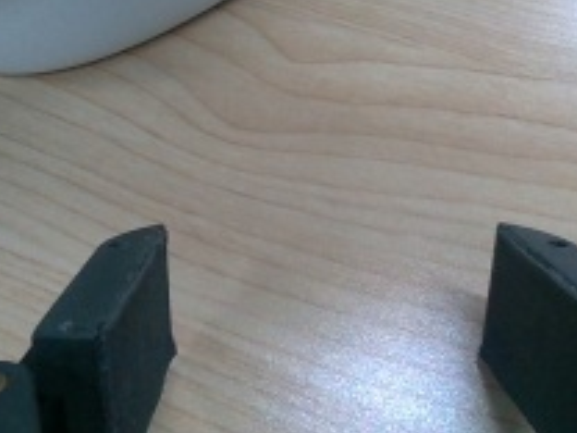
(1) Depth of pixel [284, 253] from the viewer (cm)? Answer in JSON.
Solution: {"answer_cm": 12.2}
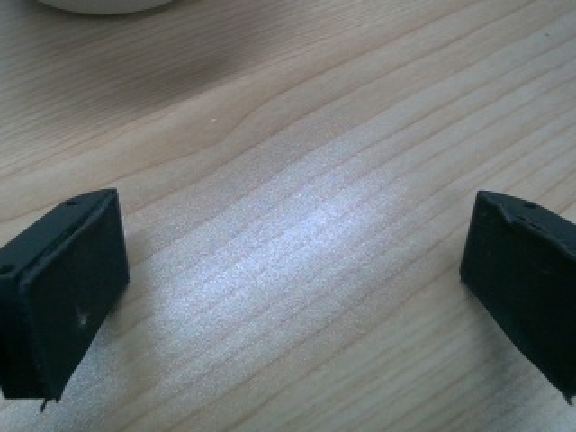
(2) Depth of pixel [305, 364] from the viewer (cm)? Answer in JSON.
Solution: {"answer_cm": 9.2}
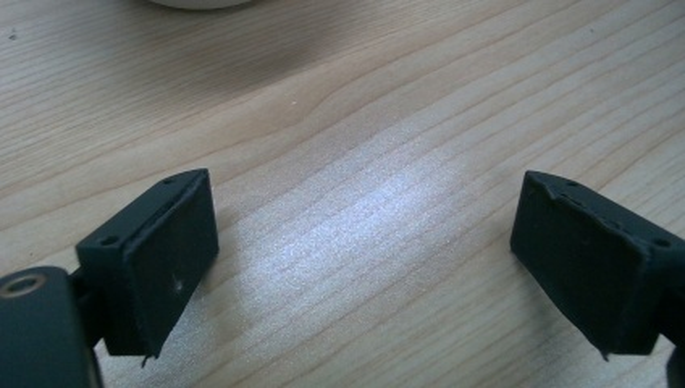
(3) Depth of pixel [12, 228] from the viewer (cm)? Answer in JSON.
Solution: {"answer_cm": 10.1}
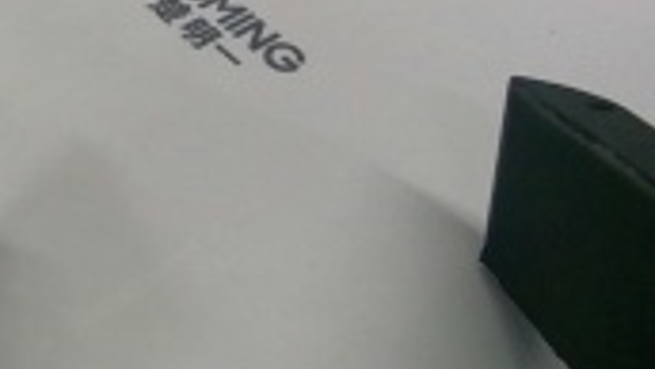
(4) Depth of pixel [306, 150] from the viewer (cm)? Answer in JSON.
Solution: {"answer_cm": 11.6}
